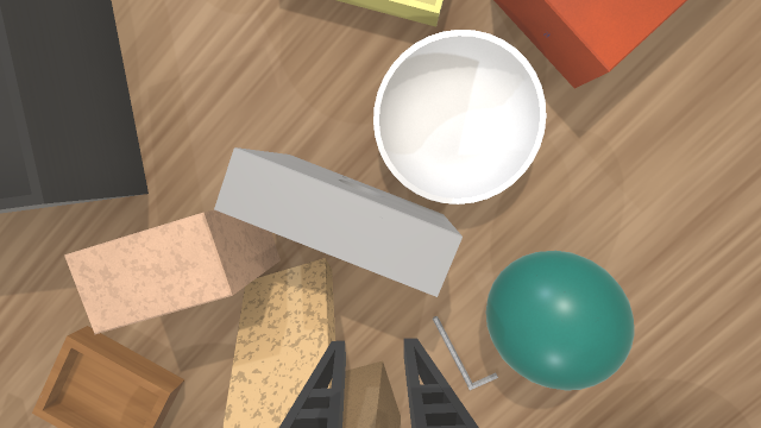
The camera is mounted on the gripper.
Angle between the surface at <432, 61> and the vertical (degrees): 42 degrees
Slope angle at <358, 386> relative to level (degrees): 90 degrees
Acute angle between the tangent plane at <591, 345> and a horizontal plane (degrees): 7 degrees
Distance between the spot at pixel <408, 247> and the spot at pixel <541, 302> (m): 0.066 meters
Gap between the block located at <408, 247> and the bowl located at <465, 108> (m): 0.006 meters
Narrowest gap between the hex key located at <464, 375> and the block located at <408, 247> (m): 0.037 meters
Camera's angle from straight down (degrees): 8 degrees
